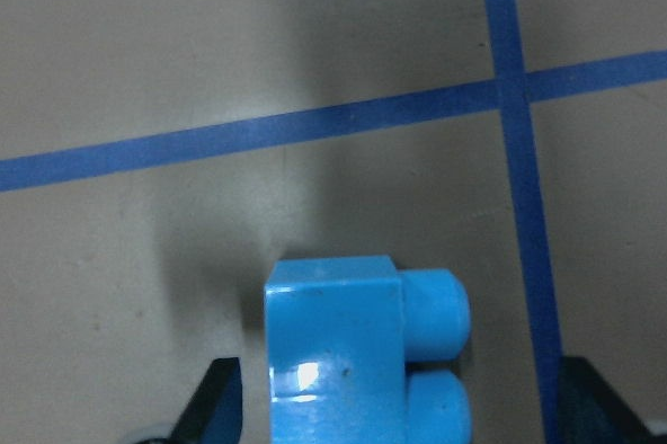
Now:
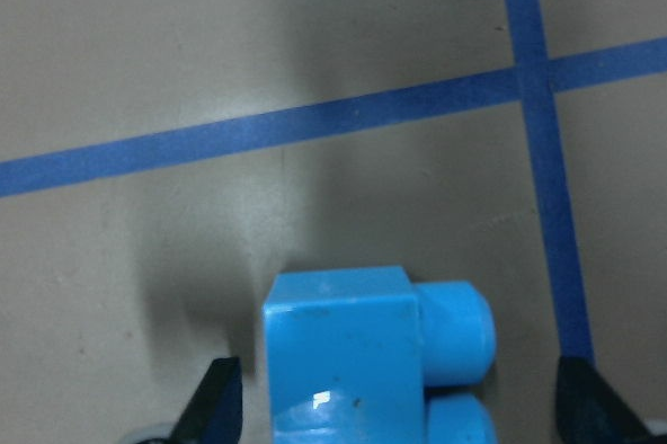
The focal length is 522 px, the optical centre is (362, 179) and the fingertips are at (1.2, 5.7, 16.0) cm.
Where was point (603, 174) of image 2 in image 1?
[572, 176]
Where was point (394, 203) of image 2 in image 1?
[384, 199]
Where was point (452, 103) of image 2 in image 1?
[438, 110]
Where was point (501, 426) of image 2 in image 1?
[475, 401]
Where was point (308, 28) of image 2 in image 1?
[310, 41]
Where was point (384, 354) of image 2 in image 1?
[371, 330]
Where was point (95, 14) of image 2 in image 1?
[119, 24]
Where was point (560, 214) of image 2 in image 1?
[533, 212]
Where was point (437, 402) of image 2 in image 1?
[418, 376]
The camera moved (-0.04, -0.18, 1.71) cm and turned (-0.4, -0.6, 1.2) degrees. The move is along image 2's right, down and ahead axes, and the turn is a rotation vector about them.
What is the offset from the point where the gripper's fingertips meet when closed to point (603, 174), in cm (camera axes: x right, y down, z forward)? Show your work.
Same point in image 1: (572, 176)
Lens distortion: small
Without the rotation = (572, 176) rotated by (0.4, 0.6, -1.2) degrees = (578, 168)
Disparity in x = 578 - 603 = -25 px
Pixels from centre = 578 - 362 = 216 px
Depth = (focal length * move right - pixels from centre * move ahead) / disparity = (522 * (-0.04) - 216 * 1.71) / (-25) = (-20.88 - 369.36) / (-25) = -390.24 / (-25) = 15.6 cm
Right of the camera = (x - centre x) * depth / focal length = (603 - 362) * 15.6 / 522 = 7.2 cm
Down from the camera = (y - centre y) * depth / focal length = (174 - 179) * 15.6 / 522 = -0.1 cm
From the fingertips = (right, down, depth) - fingertips = (7.2, -0.1, 15.6) - (1.2, 5.7, 16.0) = (6.0, -5.8, -0.4) cm
Is that point where the fingertips would close? no
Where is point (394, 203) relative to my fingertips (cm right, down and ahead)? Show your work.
Same point in image 1: (384, 199)
Lens distortion: small
Without the rotation = (384, 199) rotated by (0.4, 0.6, -1.2) degrees = (390, 195)
Disparity in y = 195 - 203 = -8 px, too small to triangulate
Depth by eye ≈ 15.6 cm
Right of the camera = (x - centre x) * depth / focal length = (394 - 362) * 15.6 / 522 = 1.0 cm
Down from the camera = (y - centre y) * depth / focal length = (203 - 179) * 15.6 / 522 = 0.7 cm
From the fingertips = (right, down, depth) - fingertips = (1.0, 0.7, 15.6) - (1.2, 5.7, 16.0) = (-0.2, -5.0, -0.4) cm
Is that point where the fingertips would close? no
